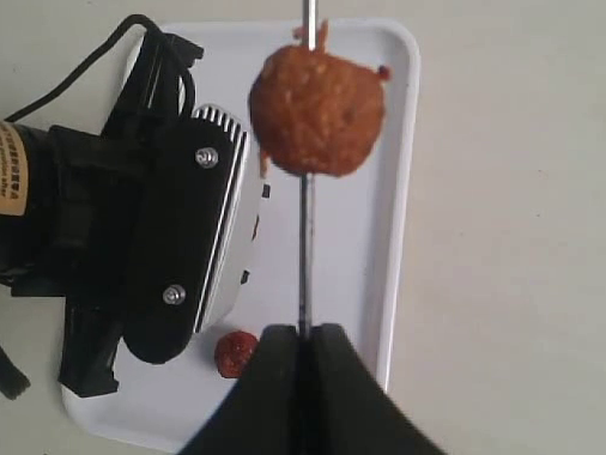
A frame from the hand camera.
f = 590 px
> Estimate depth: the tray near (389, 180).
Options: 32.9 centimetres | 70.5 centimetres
32.9 centimetres
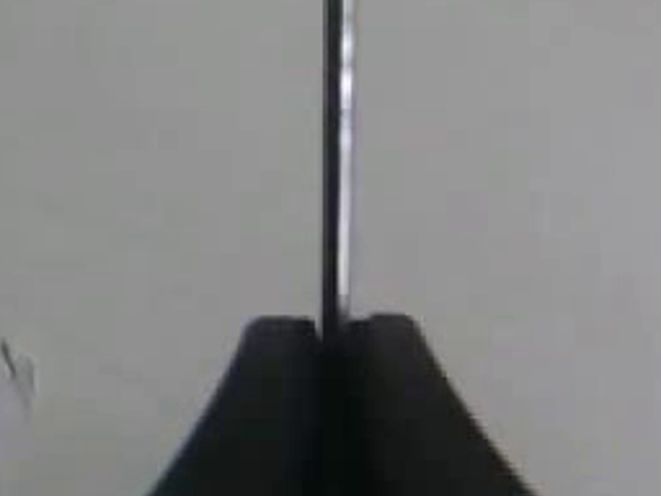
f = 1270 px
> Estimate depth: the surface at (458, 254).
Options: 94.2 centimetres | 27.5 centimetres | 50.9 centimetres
27.5 centimetres
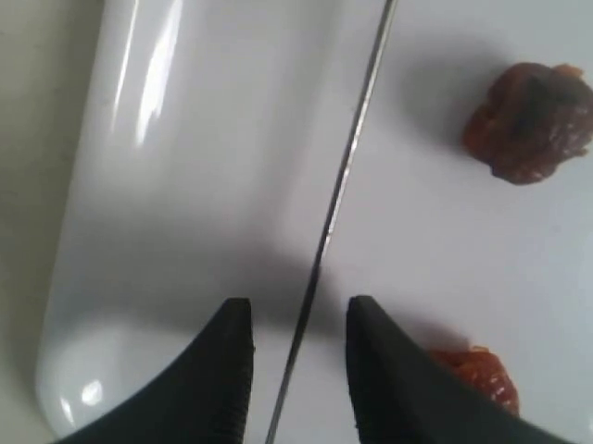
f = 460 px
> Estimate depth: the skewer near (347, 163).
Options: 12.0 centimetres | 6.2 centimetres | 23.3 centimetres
12.0 centimetres
